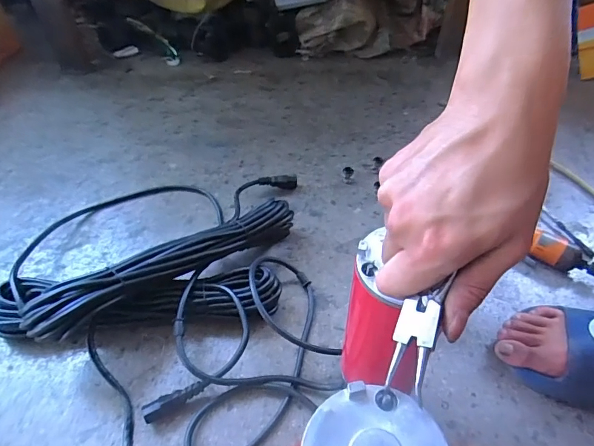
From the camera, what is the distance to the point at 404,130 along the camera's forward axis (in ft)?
2.822

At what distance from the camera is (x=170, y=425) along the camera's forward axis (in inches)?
17.09

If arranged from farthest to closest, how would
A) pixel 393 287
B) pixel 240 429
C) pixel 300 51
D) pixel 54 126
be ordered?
1. pixel 300 51
2. pixel 54 126
3. pixel 240 429
4. pixel 393 287

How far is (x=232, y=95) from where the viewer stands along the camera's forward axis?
0.965 metres

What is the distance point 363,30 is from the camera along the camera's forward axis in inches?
40.47

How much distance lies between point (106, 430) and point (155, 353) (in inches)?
3.70

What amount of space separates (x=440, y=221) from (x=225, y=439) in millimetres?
344

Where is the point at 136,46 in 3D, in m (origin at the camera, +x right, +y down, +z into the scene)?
(-0.390, -0.425, 1.078)

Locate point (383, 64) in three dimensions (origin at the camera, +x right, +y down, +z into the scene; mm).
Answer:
(222, -395, 1078)

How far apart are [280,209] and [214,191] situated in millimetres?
172

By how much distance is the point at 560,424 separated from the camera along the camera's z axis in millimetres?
426

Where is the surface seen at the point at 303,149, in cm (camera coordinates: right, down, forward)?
(1.6, -13.6, 80.9)

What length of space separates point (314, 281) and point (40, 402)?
0.349 meters

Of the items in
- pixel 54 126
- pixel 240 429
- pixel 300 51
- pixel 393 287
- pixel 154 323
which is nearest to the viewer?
pixel 393 287

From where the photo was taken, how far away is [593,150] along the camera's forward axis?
80.3 cm

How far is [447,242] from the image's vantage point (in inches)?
8.22

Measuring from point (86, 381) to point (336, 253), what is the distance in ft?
1.168

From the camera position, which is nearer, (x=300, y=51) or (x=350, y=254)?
(x=350, y=254)

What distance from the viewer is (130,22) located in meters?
1.074

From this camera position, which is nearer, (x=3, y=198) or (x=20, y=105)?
(x=3, y=198)

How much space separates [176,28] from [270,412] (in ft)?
3.252

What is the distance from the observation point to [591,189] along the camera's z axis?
2.370 feet

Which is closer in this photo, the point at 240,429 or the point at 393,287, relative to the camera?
the point at 393,287
